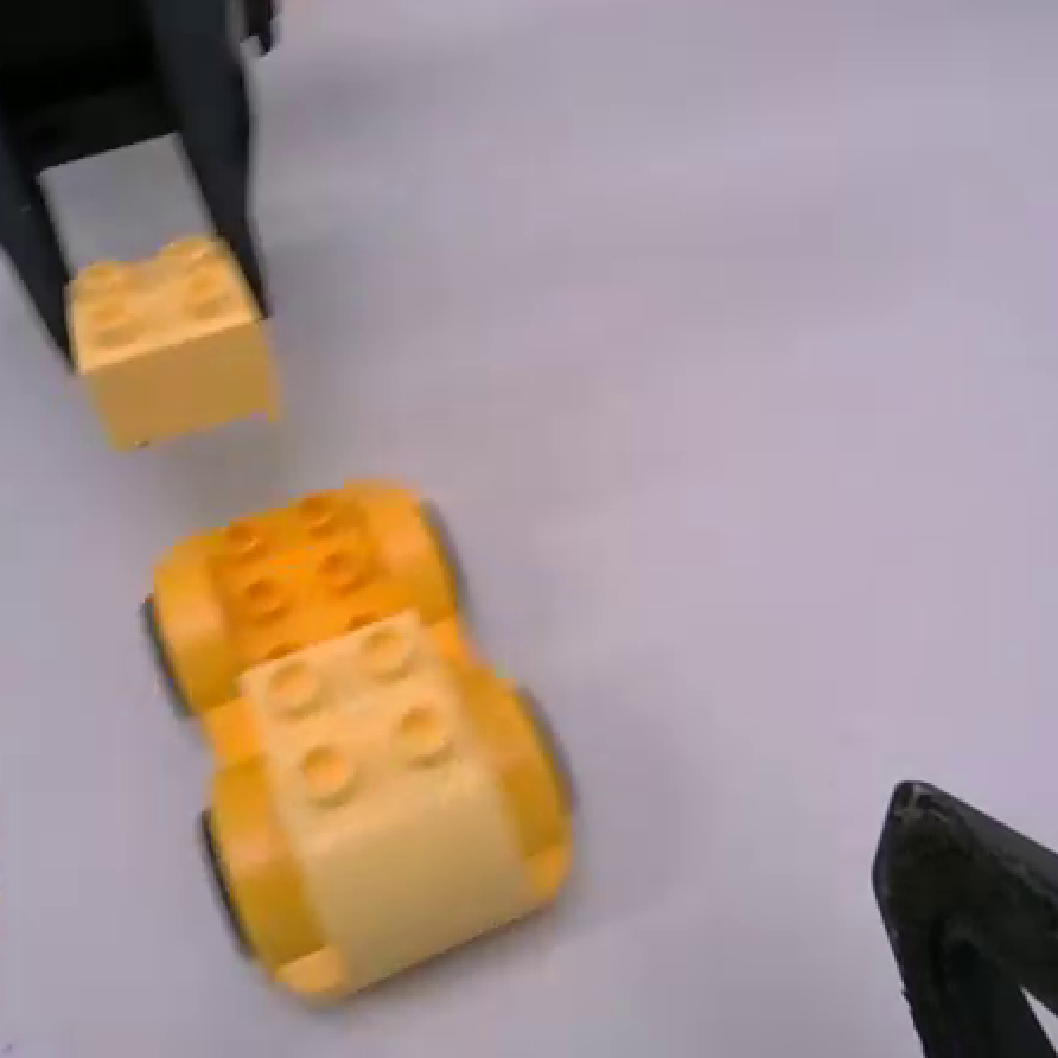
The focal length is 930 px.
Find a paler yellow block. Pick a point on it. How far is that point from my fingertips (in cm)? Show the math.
Where the fingertips would meet: at (429, 840), depth ≈ 9.5 cm
Paler yellow block: at (169, 340), depth ≈ 15.8 cm
Ahead = object depth − fingertip depth = 15.8 − 9.5 = 6.3 cm
Right of the fingertips ≈ -4.4 cm
Down from the fingertips ≈ -6.2 cm
Distance = √(ahead² + right² + down²) = √(6.3² + (-4.4)² + (-6.2)²) = 9.9 cm
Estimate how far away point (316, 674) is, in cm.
15.3
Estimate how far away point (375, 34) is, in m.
0.38
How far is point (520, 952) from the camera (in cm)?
16.3
